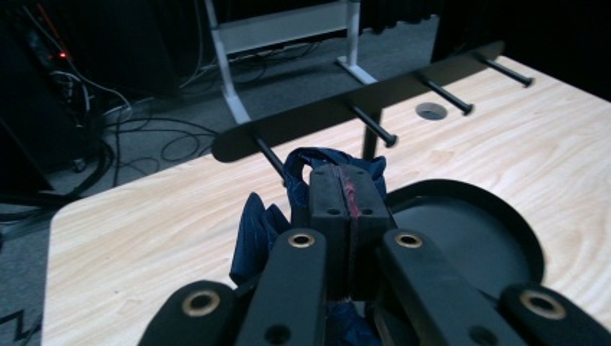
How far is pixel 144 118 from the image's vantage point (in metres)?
1.63

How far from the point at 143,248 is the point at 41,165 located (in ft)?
4.28

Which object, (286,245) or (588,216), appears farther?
(588,216)

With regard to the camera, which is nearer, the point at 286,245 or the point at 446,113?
the point at 286,245

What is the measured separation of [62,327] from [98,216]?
0.13 m

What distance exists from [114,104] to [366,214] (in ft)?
6.42

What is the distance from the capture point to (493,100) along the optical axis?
1.688ft

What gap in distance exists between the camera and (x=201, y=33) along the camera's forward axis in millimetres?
1753

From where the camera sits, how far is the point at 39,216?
118.8 cm

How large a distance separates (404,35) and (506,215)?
219.2 centimetres

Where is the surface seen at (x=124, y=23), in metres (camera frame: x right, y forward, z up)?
(-0.765, 1.310, 0.632)

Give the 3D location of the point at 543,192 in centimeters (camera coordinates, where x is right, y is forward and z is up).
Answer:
(28.9, 37.7, -2.3)

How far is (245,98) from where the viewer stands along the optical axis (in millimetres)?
1729

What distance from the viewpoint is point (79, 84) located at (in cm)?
148.6

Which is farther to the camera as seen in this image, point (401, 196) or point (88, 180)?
point (88, 180)

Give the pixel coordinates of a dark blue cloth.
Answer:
[262, 231]

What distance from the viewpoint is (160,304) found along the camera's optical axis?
0.30 metres

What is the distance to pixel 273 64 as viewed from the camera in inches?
78.27
